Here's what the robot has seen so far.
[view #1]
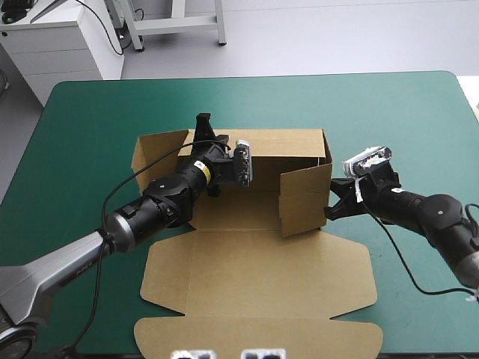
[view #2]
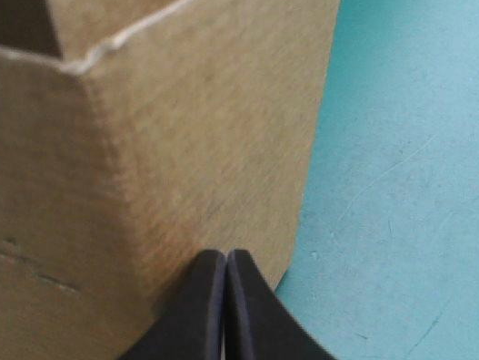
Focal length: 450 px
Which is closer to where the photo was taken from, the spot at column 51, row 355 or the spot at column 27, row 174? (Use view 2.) the spot at column 27, row 174
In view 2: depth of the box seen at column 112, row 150 74 millimeters
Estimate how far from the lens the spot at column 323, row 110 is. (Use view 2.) 318 millimeters
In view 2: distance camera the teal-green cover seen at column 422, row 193 278 millimeters
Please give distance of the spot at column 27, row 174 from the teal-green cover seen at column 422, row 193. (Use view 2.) 245 millimeters
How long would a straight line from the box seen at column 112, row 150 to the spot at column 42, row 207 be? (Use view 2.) 28 millimeters
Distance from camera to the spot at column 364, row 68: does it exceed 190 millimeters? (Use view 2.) yes
